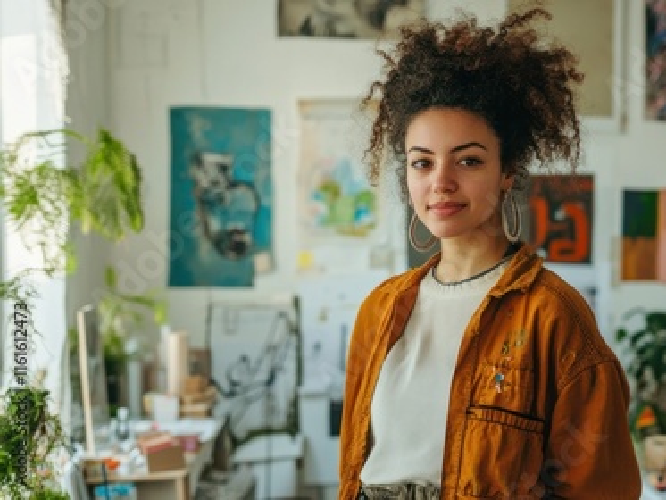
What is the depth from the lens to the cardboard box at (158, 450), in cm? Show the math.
Edges: (139, 448), (183, 448)
Real span across the line of sight ≈ 12.8 cm
Span in pixels = 183 − 139 = 44 px
Focal length ≈ 910 px
Distance = focal length × real span ÷ span in pixels = 910 × 12.8 ÷ 44 = 264.7 cm
